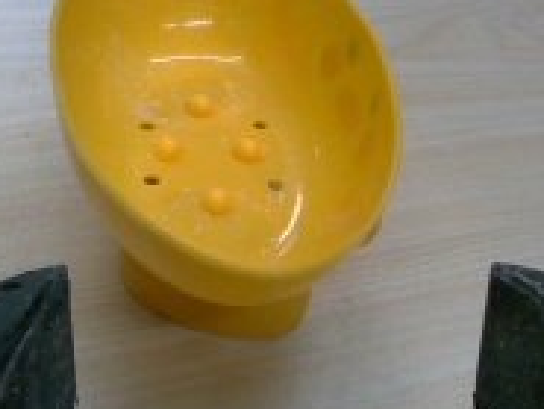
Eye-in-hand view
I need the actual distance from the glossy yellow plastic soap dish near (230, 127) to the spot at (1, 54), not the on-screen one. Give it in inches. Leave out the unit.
4.0
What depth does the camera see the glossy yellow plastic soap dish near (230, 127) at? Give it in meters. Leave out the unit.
0.174
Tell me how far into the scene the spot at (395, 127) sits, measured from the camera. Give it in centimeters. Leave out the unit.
14.4
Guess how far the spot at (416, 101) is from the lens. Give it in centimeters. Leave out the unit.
25.0
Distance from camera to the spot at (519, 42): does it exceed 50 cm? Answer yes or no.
no
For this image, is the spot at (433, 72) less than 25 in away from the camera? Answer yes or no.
yes
